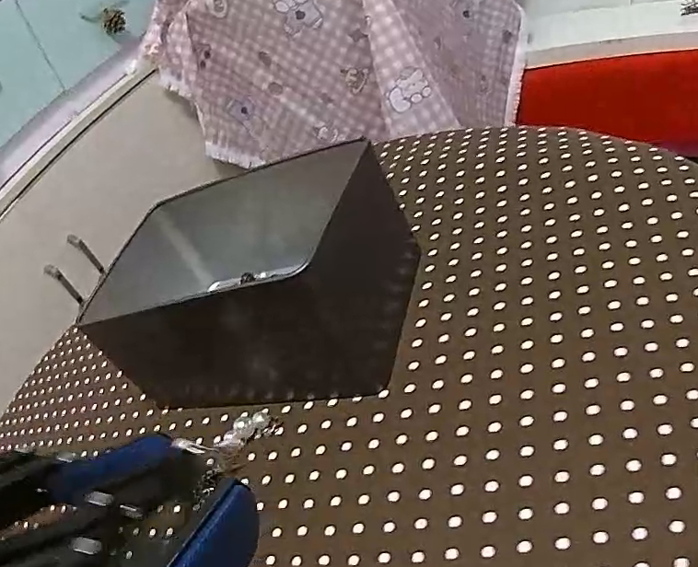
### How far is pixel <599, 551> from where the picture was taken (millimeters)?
Looks like 142 mm.

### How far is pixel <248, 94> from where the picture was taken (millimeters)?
Looks like 1093 mm.

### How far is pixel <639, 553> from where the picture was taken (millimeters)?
Looks like 136 mm.

